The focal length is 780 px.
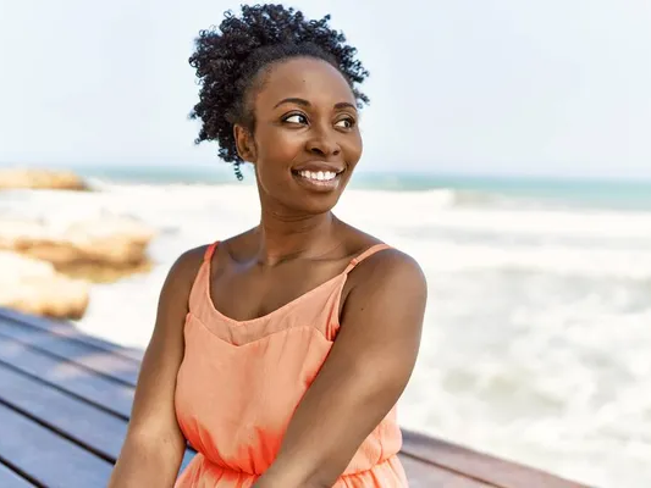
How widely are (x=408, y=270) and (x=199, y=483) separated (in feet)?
1.67

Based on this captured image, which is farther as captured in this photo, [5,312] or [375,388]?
[5,312]

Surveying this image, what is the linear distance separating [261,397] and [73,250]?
27.1ft

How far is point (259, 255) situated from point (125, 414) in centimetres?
128

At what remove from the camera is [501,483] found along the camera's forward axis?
180 cm

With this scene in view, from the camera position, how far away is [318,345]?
1.13 metres

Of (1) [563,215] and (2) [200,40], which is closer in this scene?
(2) [200,40]

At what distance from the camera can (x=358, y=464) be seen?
1.19m

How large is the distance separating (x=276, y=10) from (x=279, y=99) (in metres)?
0.23

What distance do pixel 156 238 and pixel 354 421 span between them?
11149mm

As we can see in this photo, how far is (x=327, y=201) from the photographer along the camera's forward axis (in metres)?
1.18

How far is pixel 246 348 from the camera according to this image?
1.18m

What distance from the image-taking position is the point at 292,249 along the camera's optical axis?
1.26m

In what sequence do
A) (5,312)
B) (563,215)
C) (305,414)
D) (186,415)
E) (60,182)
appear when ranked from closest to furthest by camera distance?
1. (305,414)
2. (186,415)
3. (5,312)
4. (563,215)
5. (60,182)

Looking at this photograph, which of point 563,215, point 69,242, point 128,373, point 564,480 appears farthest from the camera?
point 563,215

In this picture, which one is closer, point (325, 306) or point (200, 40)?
point (325, 306)

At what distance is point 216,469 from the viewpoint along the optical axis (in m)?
1.27

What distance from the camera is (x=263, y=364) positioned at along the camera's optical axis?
1.15 m

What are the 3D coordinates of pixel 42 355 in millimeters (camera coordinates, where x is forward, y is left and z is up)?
(3084, 1112, -438)

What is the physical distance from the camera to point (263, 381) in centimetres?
115

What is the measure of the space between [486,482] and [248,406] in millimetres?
866

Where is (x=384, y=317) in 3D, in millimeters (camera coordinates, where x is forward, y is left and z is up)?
(1097, -82, -103)

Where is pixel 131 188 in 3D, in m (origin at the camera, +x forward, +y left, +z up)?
(24.18, 5.98, 1.71)
